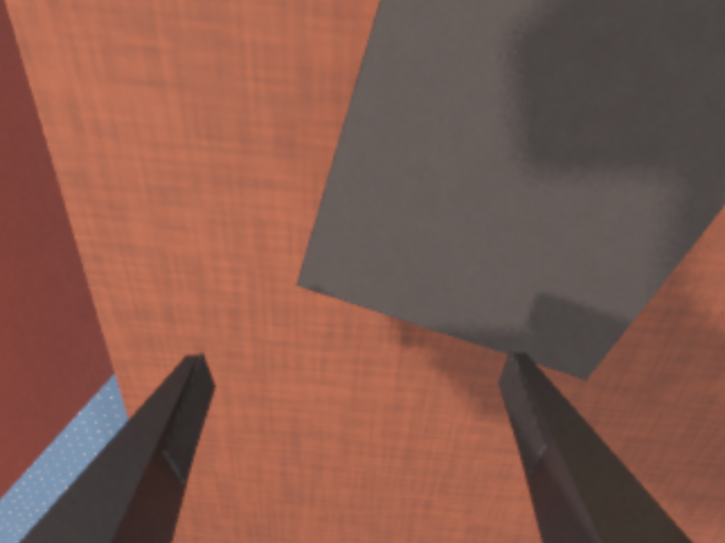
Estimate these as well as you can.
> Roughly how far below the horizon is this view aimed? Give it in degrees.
63
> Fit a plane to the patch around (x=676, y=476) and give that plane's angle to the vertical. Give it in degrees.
90
